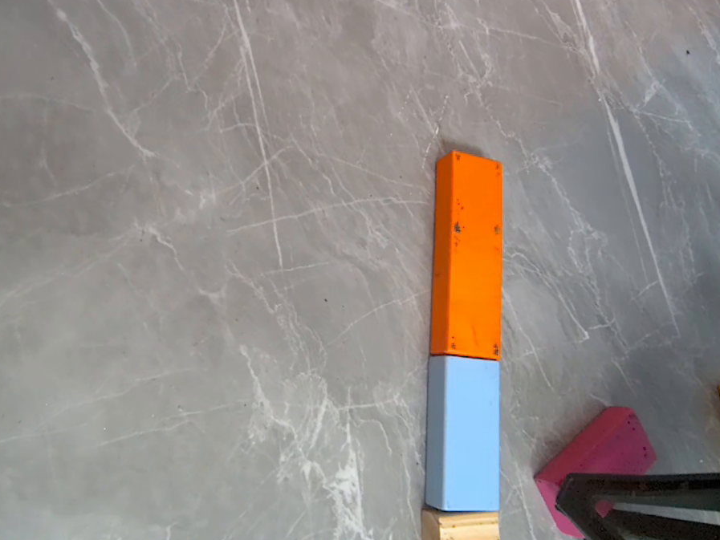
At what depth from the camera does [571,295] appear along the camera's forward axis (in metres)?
0.29

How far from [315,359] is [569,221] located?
0.532 feet

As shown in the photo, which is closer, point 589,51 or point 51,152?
point 51,152

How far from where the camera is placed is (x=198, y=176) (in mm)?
216

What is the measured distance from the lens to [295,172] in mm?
235

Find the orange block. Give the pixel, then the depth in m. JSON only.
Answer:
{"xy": [468, 257], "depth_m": 0.249}

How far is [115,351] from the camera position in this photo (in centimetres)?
19.0

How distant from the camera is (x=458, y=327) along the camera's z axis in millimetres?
240

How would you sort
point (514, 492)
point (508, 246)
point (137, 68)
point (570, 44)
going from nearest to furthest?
1. point (137, 68)
2. point (514, 492)
3. point (508, 246)
4. point (570, 44)

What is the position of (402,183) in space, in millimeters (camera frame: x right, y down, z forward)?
(19, -38, 258)

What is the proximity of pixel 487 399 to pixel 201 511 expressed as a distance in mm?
127

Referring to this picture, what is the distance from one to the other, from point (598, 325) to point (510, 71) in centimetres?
13.5

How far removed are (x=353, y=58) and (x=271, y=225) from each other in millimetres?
88

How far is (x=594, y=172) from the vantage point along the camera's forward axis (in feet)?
1.04

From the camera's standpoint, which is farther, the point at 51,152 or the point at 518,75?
the point at 518,75

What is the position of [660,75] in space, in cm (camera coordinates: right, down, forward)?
(18.2, -11.1, 35.6)

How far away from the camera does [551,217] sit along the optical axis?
296mm

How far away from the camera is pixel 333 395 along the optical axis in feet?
0.74
